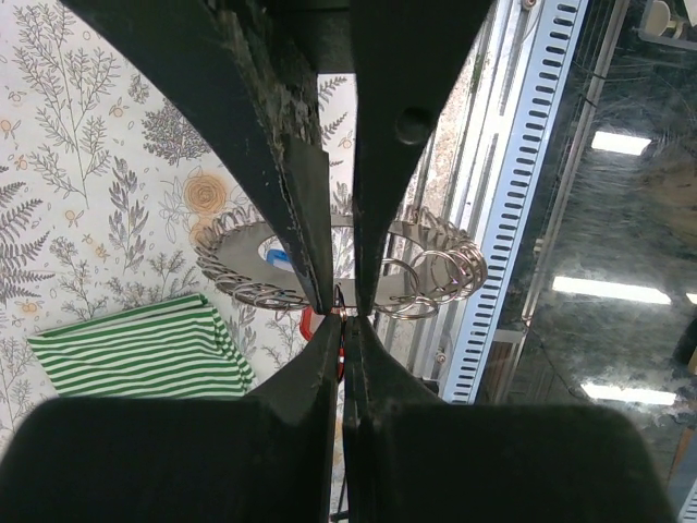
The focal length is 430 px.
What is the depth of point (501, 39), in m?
0.373
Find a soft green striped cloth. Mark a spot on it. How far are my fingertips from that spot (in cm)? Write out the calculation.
Where the fingertips would meet: pixel (340, 320), depth ≈ 14.9 cm
Soft green striped cloth: pixel (168, 349), depth ≈ 42.7 cm
Forward = object depth - fingertip depth = 42.7 - 14.9 = 27.8 cm
Right of the fingertips ≈ -18.1 cm
Down from the fingertips ≈ 6.5 cm
Straight-line distance = √(forward² + right² + down²) = √(27.8² + (-18.1)² + 6.5²) = 33.8 cm
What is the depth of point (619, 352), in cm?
48.4
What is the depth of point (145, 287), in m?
0.416
